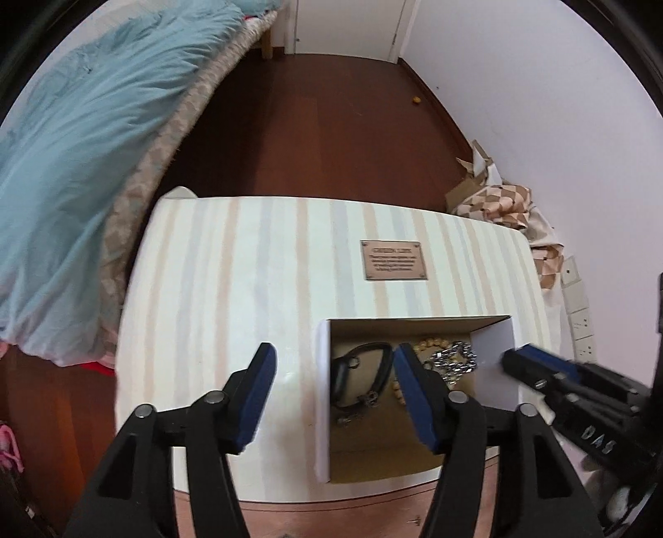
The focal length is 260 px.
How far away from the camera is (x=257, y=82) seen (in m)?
1.157

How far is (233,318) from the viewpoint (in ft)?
0.770

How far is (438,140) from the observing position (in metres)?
1.099

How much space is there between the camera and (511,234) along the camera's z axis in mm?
326

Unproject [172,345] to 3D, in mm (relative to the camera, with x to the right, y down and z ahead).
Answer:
(-163, 65, 215)

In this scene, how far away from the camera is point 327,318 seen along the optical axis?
0.246 m

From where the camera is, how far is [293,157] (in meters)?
0.913

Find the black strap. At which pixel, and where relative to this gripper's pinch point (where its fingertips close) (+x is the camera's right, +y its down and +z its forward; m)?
(365, 373), offset (0.031, 0.053, 0.098)

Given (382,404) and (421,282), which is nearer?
(382,404)

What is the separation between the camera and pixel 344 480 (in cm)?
13.5

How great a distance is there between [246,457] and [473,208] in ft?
2.476

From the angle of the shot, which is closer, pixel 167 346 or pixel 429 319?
pixel 429 319

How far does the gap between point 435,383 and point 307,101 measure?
1.425 meters

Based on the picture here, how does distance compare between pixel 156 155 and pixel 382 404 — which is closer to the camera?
pixel 382 404

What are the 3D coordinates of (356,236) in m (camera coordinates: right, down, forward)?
(0.026, -0.051, 0.284)

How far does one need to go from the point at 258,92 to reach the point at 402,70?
4.035 feet

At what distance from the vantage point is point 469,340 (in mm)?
249

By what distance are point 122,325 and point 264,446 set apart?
0.203m
